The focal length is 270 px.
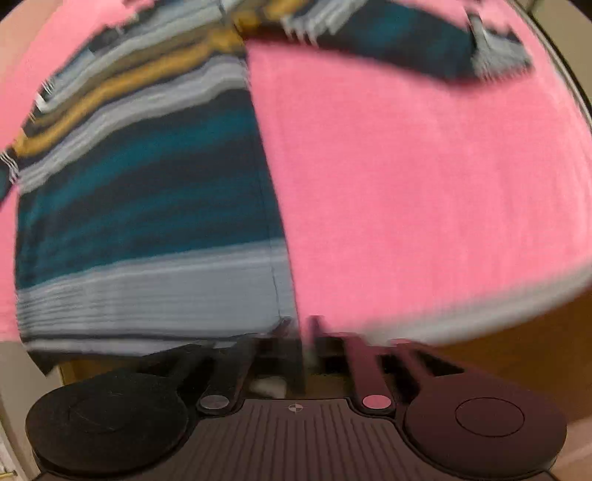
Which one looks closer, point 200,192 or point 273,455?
point 273,455

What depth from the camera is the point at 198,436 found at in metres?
0.045

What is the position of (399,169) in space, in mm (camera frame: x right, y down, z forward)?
(71, -56, 166)

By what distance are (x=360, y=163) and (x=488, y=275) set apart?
11.9 cm

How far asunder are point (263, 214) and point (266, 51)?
149 mm

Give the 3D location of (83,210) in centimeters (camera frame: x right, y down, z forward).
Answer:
(-17.0, -3.4, 16.9)

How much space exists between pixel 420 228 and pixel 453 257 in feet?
0.101

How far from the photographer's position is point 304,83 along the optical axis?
0.178 metres

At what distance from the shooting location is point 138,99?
0.173m

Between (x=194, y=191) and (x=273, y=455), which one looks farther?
(x=194, y=191)

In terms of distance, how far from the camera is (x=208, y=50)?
0.557ft

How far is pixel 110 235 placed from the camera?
165 mm

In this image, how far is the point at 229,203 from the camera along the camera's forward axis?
0.526 ft

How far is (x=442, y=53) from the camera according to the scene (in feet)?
0.526

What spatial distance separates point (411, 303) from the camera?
6.30 inches

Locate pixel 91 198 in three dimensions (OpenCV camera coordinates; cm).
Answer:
(-16.1, -4.4, 17.0)

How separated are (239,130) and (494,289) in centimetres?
20.6

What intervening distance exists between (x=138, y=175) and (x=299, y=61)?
153mm

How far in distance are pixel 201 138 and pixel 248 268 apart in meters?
0.094

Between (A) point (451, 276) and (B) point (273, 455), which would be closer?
(B) point (273, 455)

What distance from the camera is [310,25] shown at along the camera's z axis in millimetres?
175
